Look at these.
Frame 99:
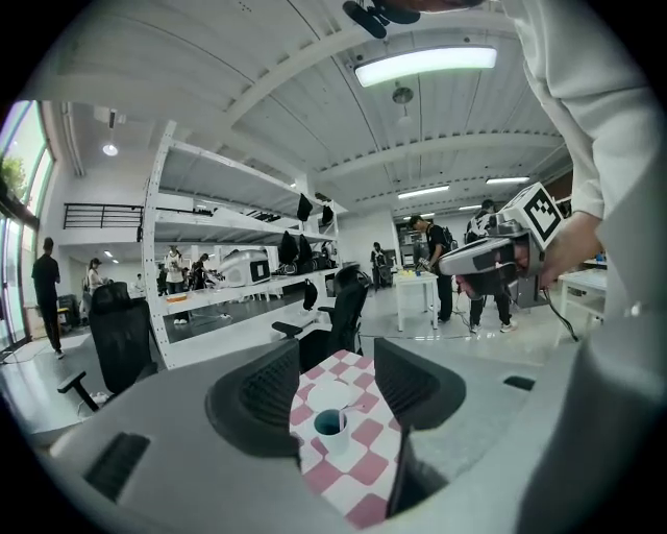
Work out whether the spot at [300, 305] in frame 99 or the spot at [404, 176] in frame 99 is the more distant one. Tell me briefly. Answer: The more distant is the spot at [404, 176] in frame 99.
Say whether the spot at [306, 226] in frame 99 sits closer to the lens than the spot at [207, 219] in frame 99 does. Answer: Nope.
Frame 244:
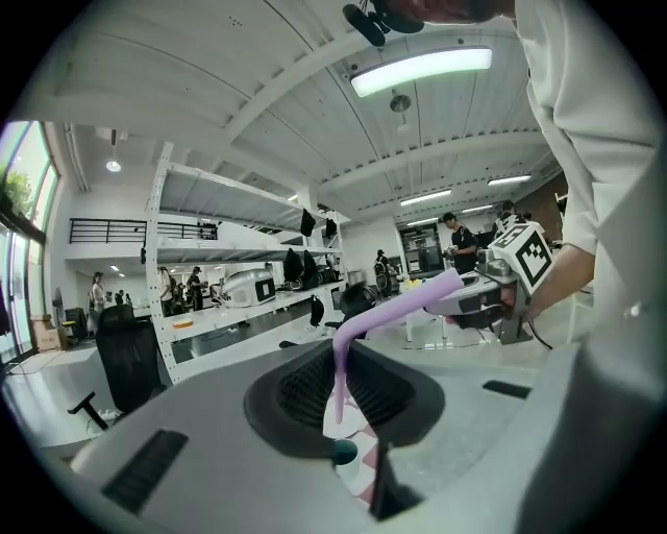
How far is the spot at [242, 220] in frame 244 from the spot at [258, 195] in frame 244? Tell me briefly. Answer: They're about 0.6 m apart.
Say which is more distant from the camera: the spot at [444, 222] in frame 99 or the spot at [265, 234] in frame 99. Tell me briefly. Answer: The spot at [444, 222] in frame 99, by depth.
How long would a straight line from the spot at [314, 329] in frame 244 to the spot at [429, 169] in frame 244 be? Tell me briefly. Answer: Straight line: 3.6 m.
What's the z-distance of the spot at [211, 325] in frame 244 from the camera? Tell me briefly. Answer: About 0.6 m.
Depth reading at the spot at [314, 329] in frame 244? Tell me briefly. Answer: About 1.4 m from the camera.
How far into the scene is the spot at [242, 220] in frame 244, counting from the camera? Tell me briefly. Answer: It's 1.5 m away.
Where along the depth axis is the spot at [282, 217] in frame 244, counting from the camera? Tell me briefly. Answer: Its depth is about 1.6 m.
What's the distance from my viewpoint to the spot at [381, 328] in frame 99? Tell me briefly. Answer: 2.3 m or so.
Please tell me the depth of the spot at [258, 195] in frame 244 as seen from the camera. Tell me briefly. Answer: Close to 1.0 m.
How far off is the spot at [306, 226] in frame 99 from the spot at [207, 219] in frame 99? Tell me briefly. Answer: The distance is about 1.7 m.
